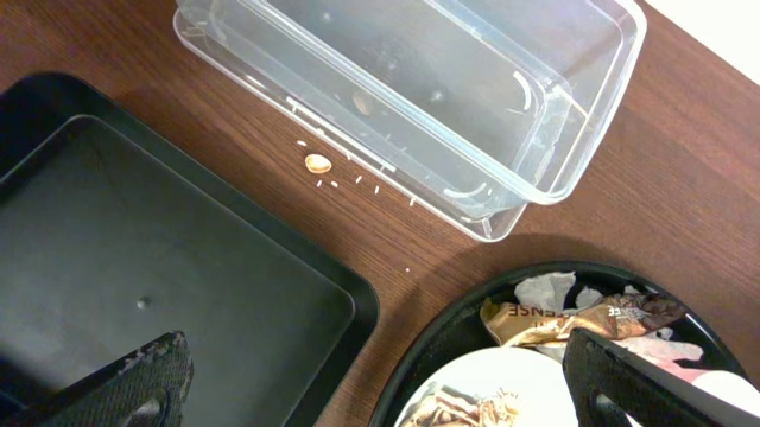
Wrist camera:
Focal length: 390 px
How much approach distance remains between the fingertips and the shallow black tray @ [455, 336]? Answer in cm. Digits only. 15.6
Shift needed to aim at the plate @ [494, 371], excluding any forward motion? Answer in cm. 8.5 to the right / 15.9 down
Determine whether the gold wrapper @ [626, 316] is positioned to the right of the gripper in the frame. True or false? True
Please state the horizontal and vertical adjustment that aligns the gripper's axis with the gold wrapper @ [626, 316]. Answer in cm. 18.3 to the right / 12.1 down
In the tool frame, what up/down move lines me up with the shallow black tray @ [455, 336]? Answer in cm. 14.4 down
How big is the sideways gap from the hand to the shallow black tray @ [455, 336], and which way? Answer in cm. 5.8 to the right
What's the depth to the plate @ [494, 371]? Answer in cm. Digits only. 28.6
